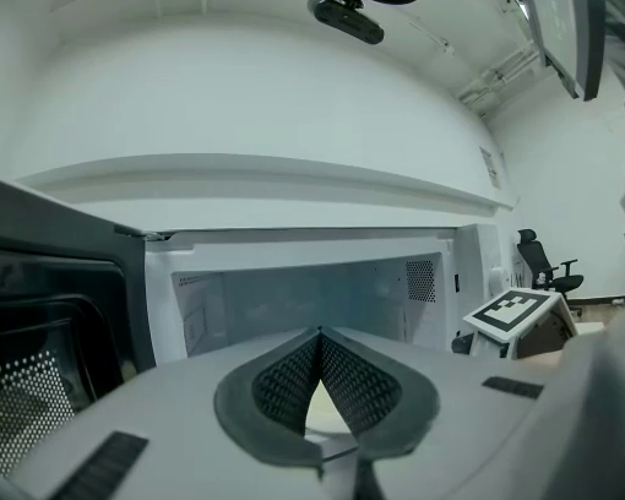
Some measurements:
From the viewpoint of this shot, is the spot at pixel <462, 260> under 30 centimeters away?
Yes
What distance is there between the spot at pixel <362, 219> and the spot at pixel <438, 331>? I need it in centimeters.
About 92.9 centimeters
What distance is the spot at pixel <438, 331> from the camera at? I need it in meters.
About 0.207 meters
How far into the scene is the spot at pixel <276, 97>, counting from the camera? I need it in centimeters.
About 81.8 centimeters
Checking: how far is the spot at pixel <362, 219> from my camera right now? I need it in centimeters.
About 108.0 centimeters
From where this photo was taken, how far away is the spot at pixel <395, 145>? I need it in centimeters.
About 105.7 centimeters
